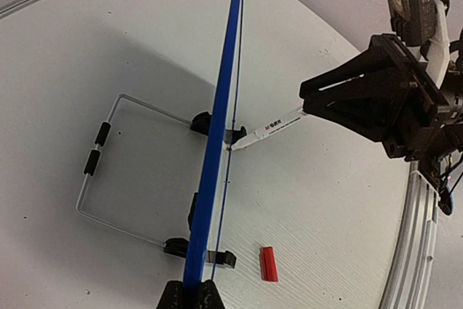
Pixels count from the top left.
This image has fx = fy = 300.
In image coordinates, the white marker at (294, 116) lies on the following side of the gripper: right.
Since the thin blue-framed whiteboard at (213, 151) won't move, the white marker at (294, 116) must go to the left in the image to meet it.
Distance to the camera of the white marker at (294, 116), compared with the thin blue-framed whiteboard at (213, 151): farther.
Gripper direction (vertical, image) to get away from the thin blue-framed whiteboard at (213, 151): down.
